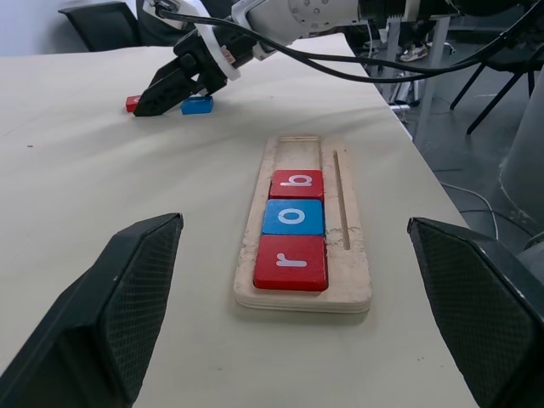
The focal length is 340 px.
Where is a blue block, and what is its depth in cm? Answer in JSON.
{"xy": [193, 105], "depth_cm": 31.2}
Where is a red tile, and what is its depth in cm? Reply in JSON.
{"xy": [290, 263], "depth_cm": 14.0}
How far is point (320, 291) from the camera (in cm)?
13.3
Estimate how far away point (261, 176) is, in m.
0.211
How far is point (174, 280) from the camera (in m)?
0.143
